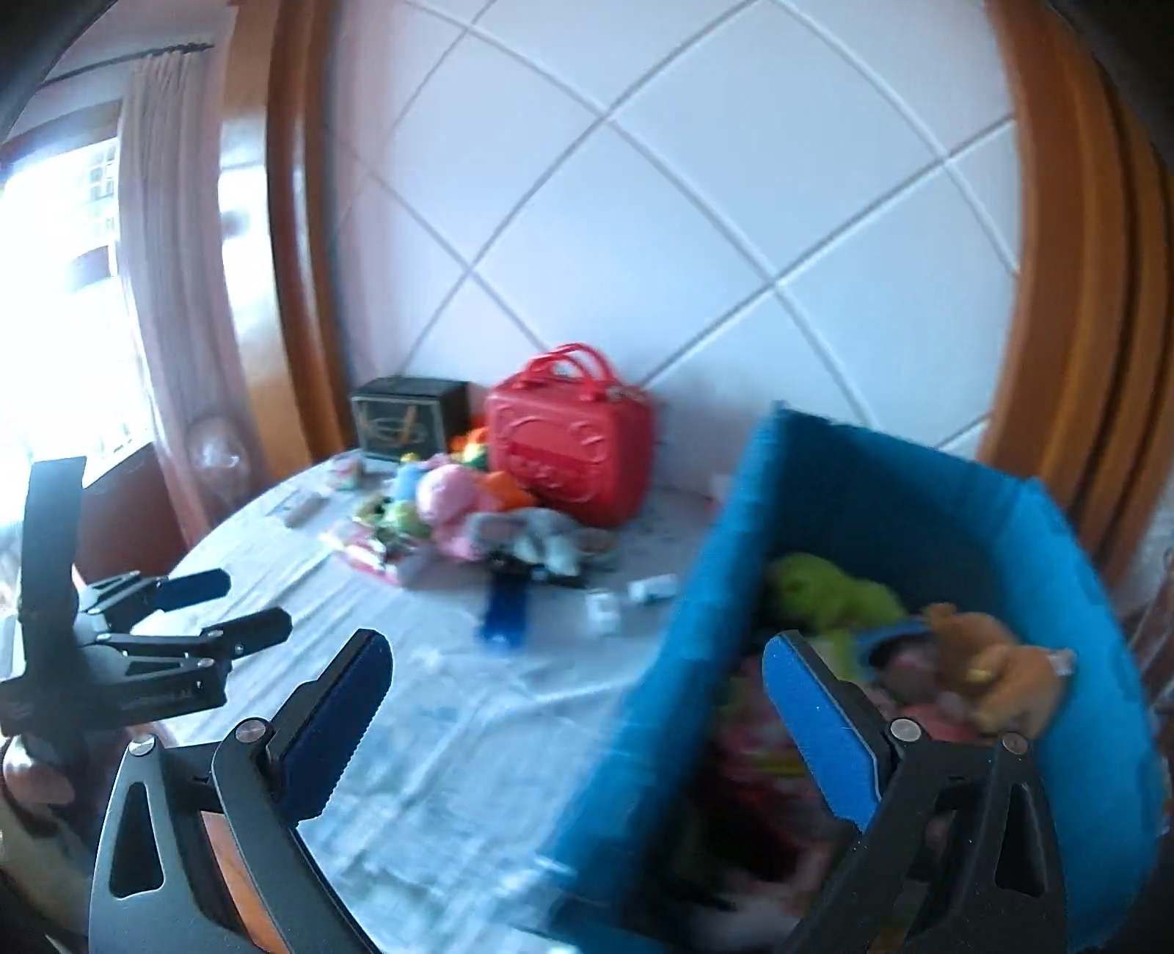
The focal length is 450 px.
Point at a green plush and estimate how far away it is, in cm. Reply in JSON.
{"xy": [813, 594], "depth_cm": 47.8}
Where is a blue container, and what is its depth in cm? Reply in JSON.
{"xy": [931, 525], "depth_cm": 45.9}
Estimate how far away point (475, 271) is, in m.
0.84
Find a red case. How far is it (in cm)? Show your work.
Pixel: (572, 439)
Opposite edges: (501, 383), (649, 475)
Apparent size = √((649 - 501)² + (475 - 383)²) = 174 px
Physical size ≈ 29.7 cm
Depth = focal length · physical size / apparent size = 450 · 29.7 / 174 = 76.8 cm
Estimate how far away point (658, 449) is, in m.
0.88
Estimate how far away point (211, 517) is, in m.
1.43
